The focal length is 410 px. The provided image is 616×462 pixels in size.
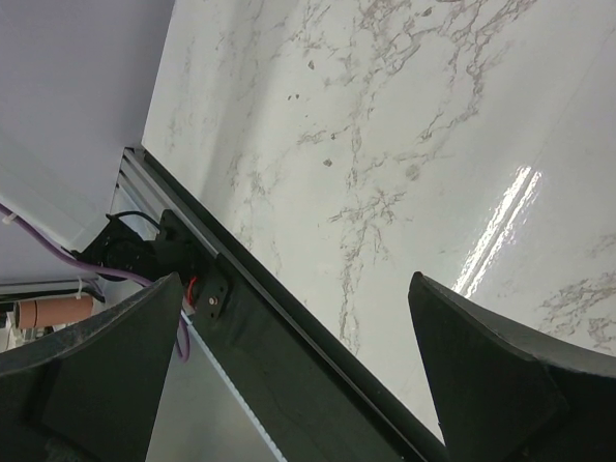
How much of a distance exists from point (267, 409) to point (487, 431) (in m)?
0.39

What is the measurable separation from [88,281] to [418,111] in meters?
0.75

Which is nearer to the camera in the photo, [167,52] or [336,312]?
[336,312]

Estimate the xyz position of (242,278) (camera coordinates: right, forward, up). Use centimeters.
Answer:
(-7.8, 48.3, -5.6)

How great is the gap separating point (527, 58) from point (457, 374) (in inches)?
9.68

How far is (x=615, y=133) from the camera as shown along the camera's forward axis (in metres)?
0.23

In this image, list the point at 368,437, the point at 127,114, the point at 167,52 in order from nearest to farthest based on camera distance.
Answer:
the point at 368,437, the point at 167,52, the point at 127,114

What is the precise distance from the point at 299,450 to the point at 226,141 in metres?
0.36

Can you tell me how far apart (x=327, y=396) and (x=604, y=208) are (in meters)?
0.27

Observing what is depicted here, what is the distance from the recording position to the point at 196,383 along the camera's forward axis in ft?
1.80

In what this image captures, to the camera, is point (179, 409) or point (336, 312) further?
point (179, 409)

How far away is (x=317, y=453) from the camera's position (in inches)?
15.24

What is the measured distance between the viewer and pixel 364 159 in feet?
1.18

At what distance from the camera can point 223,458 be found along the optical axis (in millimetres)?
504

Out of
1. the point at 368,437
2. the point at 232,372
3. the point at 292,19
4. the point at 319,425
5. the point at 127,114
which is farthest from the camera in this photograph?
the point at 127,114

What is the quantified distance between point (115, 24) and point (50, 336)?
0.69 metres

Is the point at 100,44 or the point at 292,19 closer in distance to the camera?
the point at 292,19

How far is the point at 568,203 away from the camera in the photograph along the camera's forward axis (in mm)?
251

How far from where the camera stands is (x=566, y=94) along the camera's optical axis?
252 millimetres

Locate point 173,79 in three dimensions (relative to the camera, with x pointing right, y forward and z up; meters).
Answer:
(-0.206, 0.612, 0.233)

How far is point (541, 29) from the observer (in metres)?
0.26

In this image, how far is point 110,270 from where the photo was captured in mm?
451

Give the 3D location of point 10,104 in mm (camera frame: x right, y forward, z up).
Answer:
(-451, 598, 193)
